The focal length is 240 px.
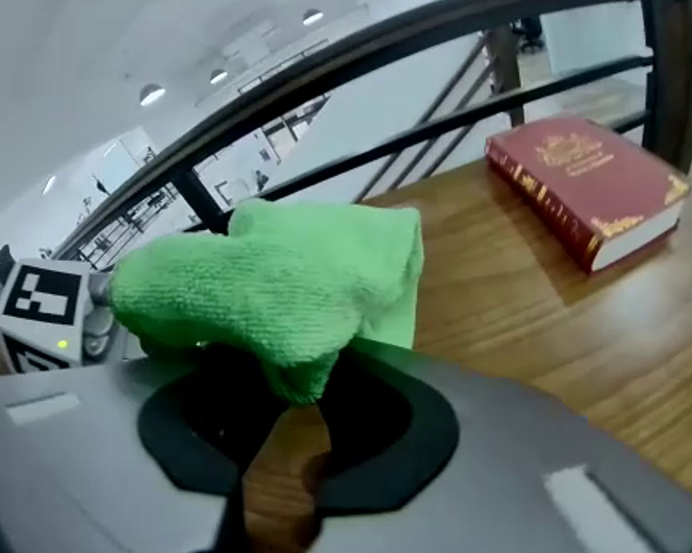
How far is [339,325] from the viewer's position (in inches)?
3.13

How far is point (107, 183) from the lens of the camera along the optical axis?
326.5 centimetres

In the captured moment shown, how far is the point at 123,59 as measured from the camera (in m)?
1.951

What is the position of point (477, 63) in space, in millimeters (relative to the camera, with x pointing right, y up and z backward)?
(1049, 1473, -1259)

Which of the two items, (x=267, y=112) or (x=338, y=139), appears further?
(x=338, y=139)

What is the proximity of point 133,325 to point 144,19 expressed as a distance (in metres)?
4.852

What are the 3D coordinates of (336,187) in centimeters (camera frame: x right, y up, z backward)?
(-7.2, 76.4, -200.0)

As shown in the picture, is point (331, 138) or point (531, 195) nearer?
point (531, 195)

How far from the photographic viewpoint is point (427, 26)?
269 mm

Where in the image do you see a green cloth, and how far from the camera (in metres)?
[267,280], 0.071 metres

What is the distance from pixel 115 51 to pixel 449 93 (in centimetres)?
490.1

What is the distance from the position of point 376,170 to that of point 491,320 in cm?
186.1

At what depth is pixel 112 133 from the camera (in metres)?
2.945

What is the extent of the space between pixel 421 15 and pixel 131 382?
1.757 feet

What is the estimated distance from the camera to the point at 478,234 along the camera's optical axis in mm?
308

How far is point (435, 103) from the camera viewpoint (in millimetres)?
1467

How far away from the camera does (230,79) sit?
4.270 m

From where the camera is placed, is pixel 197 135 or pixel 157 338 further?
pixel 197 135
